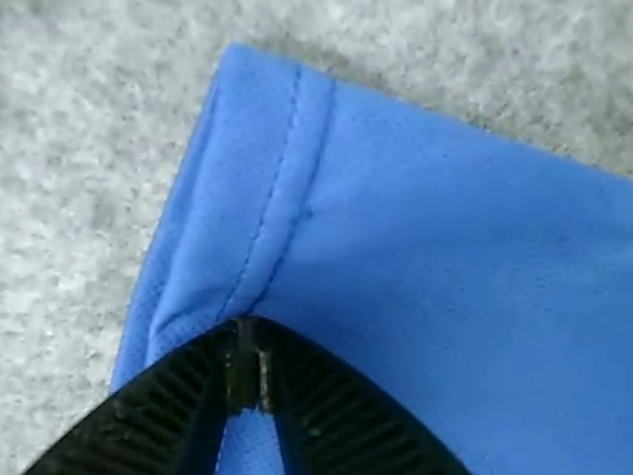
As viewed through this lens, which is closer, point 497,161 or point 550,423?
point 497,161

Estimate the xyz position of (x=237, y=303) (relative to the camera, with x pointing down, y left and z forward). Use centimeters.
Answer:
(1.3, 1.5, 11.6)

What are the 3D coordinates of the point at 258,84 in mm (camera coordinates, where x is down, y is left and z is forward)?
(-26, 10, 101)

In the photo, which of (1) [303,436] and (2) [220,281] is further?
(2) [220,281]

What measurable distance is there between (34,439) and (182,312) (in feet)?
0.150

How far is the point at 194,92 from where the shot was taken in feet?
0.342

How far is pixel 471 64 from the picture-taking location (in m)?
0.107

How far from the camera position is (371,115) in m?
0.104

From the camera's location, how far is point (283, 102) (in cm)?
10.2

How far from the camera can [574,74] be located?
0.109 metres

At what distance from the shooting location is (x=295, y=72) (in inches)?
4.00

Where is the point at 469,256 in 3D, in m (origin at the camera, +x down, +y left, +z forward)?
(0.004, -0.029, 0.117)

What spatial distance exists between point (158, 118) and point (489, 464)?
9.7 cm

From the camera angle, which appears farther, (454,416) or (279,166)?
(454,416)

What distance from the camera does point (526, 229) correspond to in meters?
0.114

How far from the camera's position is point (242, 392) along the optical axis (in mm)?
113

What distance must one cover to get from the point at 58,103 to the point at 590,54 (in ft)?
0.302

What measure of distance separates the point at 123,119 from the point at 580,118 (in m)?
0.081

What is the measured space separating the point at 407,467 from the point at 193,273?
0.050 metres

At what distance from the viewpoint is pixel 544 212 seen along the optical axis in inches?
4.44

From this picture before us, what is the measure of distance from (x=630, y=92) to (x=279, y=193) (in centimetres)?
6.4
